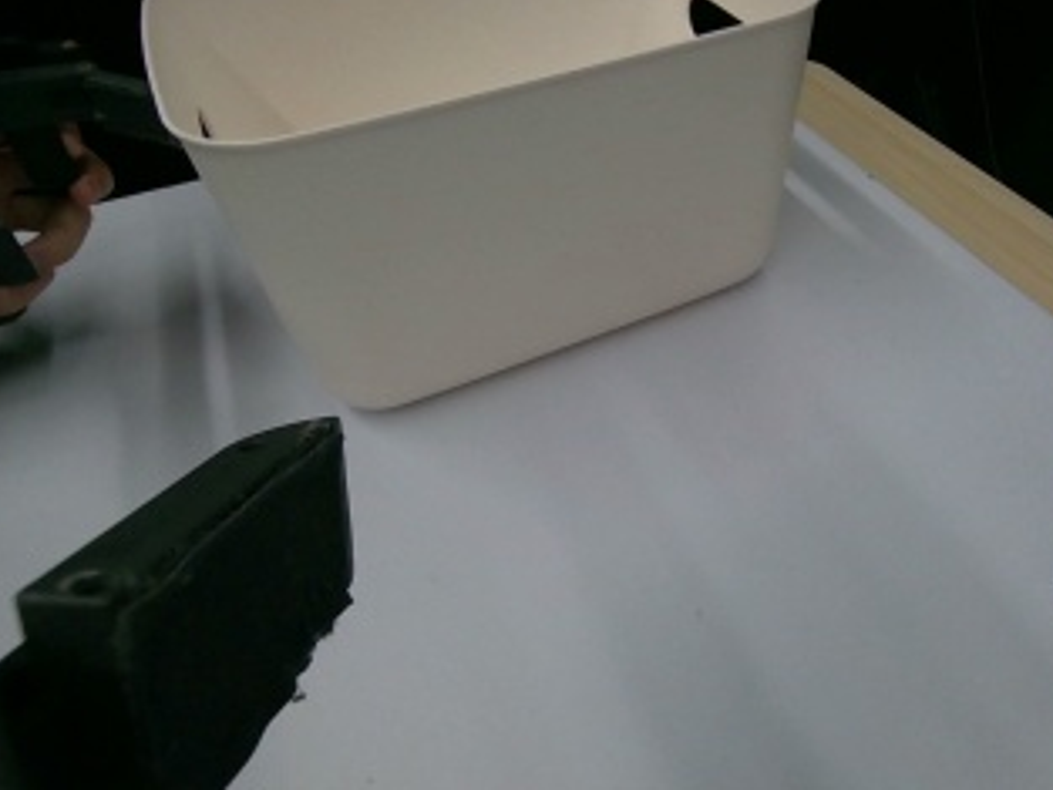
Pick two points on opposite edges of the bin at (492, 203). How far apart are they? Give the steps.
Actual span ~ 23.8 cm
Edges: (213, 196), (778, 196)
Span in pixels = 778 - 213 = 565 px
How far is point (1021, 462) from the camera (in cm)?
31.3
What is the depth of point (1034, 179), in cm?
128.2
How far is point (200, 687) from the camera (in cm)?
6.1
